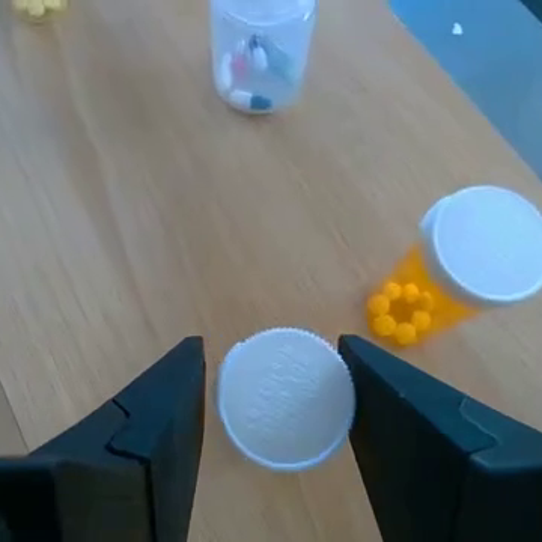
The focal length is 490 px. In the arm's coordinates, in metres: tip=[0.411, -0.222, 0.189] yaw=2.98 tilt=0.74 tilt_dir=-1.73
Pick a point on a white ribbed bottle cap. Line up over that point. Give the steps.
White ribbed bottle cap: pixel (285, 395)
Spot straight below the gripper: (279, 353)
Gap right in the image ≈ -0.001 m
Gap up in the image ≈ -0.011 m
Image right, in the arm's axes = (cos(yaw), sin(yaw)) = (cos(2.98), sin(2.98)) = (-0.987, 0.161)
Image up, in the arm's axes = (-sin(yaw), cos(yaw)) = (-0.161, -0.987)
Move = gap right × image right + gap up × image up = -0.001 × (-0.987, 0.161) + (-0.011) × (-0.161, -0.987) = (0.003, 0.011) m
Target = tip + move = (0.411, -0.222) + (0.003, 0.011) = (0.414, -0.211) m
Length of the move = √(0.003² + 0.011²) = 0.011 m
Lined up before the move (within 0.02 m)? 0.011 < 0.02, so yes
